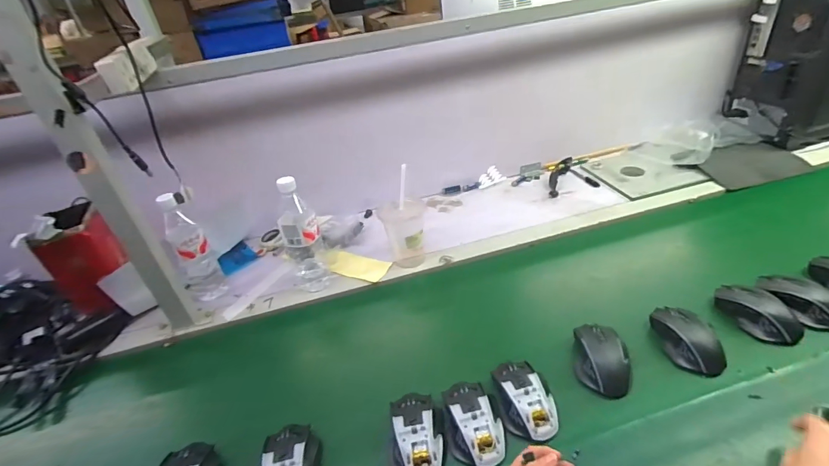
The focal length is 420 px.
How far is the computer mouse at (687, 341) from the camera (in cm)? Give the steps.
Endpoints: (656, 307), (721, 373)
Real span ≈ 14.0 cm
Span in the image = √((721 − 656)² + (373 − 307)²) = 93 px
Distance = focal length × real span / span in the image = 420 × 14.0 / 93 = 63.2 cm
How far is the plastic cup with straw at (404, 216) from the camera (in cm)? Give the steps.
Endpoints: (402, 164), (409, 268)
Real span ≈ 21.2 cm
Span in the image = √((409 − 402)² + (268 − 164)²) = 104 px
Distance = focal length × real span / span in the image = 420 × 21.2 / 104 = 85.6 cm
